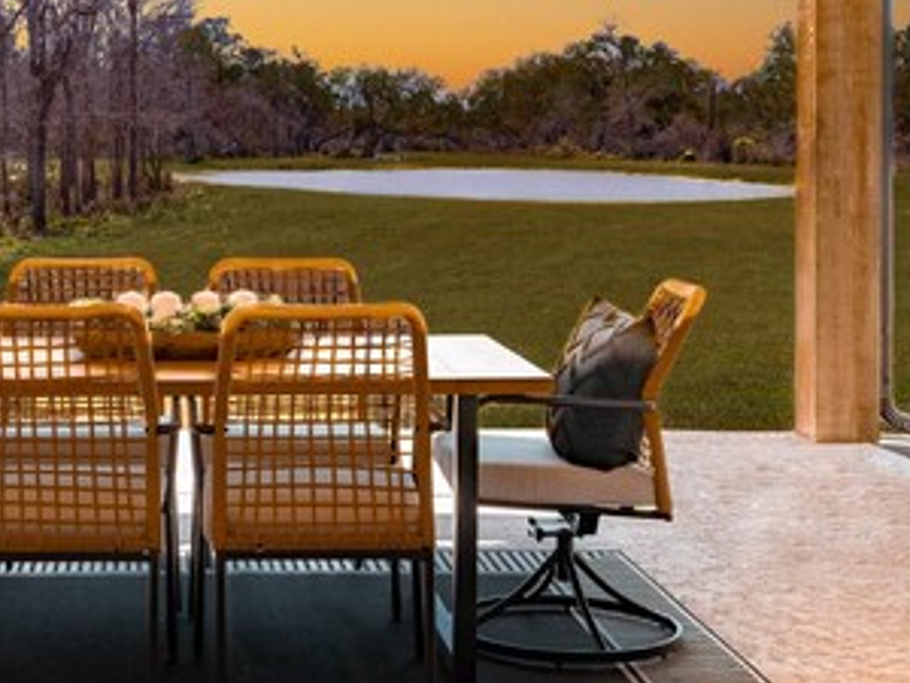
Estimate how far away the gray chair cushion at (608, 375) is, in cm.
430.1
